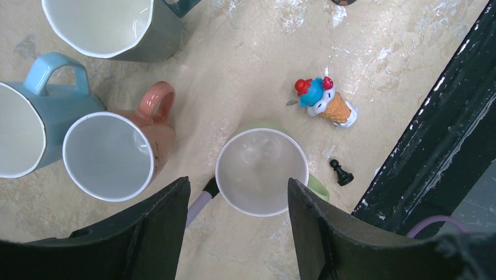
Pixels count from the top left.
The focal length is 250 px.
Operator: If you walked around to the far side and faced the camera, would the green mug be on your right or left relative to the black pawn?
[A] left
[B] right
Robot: B
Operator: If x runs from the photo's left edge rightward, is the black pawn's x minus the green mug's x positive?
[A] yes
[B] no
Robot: A
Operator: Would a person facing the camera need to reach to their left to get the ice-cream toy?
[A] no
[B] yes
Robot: B
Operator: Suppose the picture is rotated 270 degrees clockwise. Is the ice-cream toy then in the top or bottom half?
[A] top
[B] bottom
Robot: A
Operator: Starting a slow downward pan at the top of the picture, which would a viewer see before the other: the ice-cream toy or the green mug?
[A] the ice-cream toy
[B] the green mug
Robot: A
